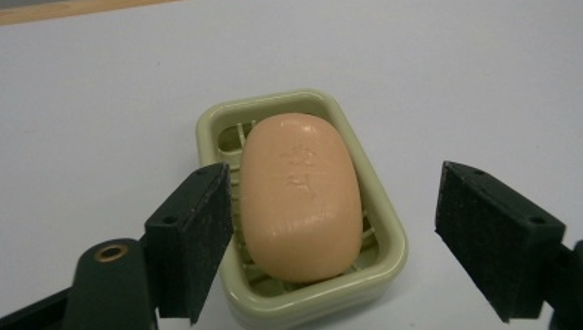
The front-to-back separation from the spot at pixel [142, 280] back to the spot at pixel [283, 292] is 9 centimeters.
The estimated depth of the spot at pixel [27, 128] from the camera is 21 centimeters.
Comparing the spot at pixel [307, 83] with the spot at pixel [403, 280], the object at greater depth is the spot at pixel [307, 83].
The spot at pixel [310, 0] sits 32 centimeters from the camera.
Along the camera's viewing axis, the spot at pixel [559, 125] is 23 centimeters out.
